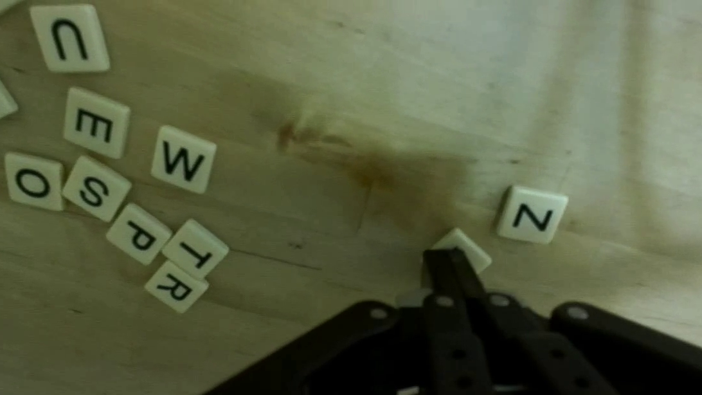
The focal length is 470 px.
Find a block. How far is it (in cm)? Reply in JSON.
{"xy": [65, 23], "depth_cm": 14.0}
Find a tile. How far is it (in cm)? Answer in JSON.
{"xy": [186, 152], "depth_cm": 15.6}
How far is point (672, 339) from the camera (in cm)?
10.9
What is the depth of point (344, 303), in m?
0.188
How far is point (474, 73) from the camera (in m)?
0.143
